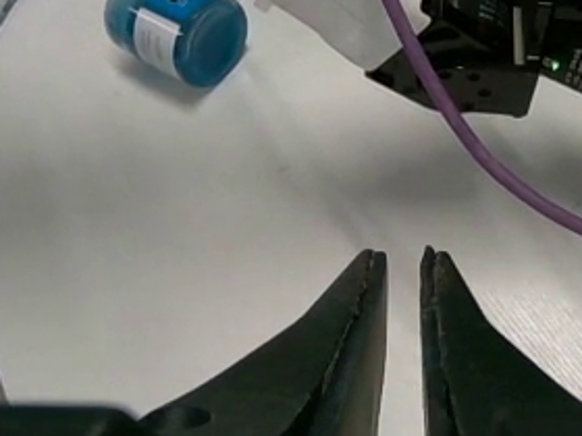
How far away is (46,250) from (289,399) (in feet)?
1.599

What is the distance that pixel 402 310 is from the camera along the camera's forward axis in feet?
1.548

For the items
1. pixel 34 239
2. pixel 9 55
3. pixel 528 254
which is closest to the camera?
pixel 528 254

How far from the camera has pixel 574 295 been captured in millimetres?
451

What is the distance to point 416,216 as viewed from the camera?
0.499 meters

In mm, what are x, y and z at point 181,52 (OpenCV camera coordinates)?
(-69, -107, 541)

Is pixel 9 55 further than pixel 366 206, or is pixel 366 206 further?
pixel 9 55

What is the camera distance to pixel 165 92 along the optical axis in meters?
0.591

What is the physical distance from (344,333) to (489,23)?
0.951 feet

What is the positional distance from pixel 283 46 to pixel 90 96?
140mm

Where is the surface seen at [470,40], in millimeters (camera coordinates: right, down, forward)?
(81, -81, 360)

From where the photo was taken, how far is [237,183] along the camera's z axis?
0.540 m

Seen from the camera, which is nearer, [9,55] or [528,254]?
[528,254]

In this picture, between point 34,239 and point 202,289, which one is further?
point 34,239

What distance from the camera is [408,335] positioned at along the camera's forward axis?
1.520 feet

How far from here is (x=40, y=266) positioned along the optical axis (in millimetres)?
542

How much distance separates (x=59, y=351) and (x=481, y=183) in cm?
27.1

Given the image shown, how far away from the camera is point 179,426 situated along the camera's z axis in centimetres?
7.6

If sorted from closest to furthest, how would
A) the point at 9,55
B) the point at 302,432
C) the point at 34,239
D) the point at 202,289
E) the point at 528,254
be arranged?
the point at 302,432 → the point at 528,254 → the point at 202,289 → the point at 34,239 → the point at 9,55

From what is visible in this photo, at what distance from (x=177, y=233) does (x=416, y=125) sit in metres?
0.167

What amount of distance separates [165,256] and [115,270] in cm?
3.1

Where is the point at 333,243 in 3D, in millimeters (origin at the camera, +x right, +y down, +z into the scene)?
(27, 16, 503)

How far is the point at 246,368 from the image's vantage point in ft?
0.314
